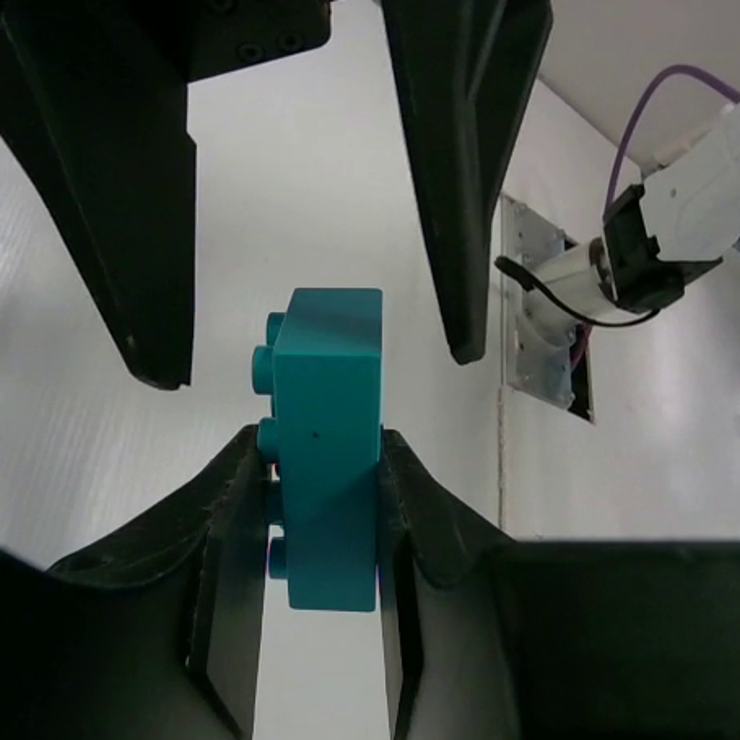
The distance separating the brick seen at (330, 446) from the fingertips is 28 millimetres.
